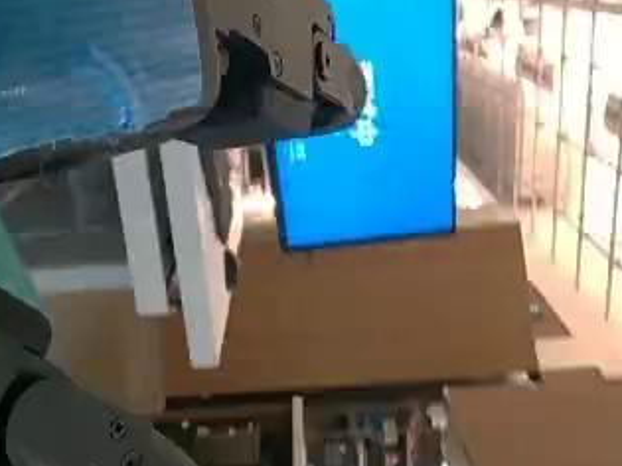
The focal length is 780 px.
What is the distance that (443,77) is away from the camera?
1.486m

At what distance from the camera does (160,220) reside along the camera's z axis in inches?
55.73

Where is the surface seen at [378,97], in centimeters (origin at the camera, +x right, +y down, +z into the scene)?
(12.1, -24.9, 148.9)

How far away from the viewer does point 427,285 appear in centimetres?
322.7

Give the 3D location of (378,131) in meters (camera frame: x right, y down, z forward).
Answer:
(0.124, -0.191, 1.519)

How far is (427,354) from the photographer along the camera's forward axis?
121.25 inches

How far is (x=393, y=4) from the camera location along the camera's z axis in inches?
55.84

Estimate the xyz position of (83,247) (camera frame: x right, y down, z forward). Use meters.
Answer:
(-0.516, 0.033, 1.722)

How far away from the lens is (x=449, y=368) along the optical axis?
305.9cm

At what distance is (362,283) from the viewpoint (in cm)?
320.8

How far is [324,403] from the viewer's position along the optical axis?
9.782 ft

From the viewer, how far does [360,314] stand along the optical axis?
3143 millimetres
